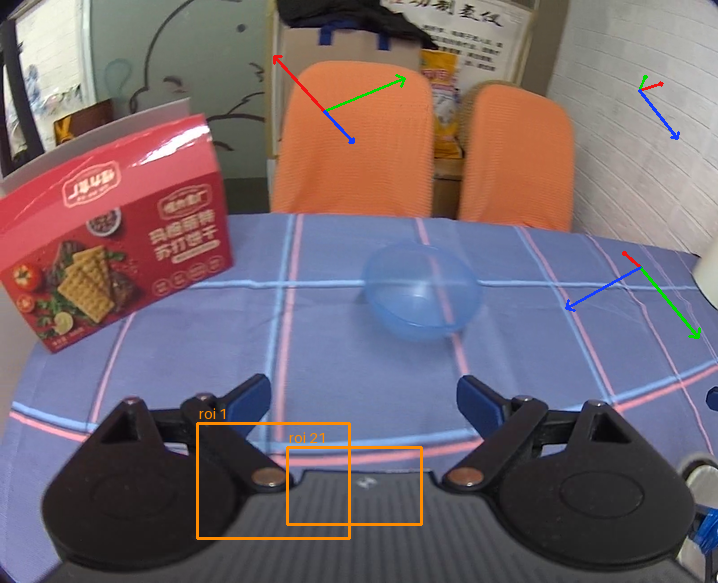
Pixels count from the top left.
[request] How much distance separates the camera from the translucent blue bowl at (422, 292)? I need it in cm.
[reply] 32.1 cm
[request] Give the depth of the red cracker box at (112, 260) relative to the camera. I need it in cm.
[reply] 21.6 cm
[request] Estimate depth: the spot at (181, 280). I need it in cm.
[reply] 28.0 cm
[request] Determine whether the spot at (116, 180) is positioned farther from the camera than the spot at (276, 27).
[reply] nope
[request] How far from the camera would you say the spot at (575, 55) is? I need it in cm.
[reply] 78.7 cm
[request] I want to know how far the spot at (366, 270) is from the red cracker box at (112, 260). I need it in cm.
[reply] 22.1 cm
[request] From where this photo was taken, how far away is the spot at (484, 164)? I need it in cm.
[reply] 77.2 cm
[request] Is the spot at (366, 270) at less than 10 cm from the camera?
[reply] nope
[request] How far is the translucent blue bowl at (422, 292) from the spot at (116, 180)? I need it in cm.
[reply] 29.4 cm
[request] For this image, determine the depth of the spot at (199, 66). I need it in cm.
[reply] 89.5 cm
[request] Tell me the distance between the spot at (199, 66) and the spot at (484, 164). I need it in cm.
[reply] 107.0 cm
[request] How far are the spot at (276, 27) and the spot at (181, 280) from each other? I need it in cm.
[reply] 99.5 cm
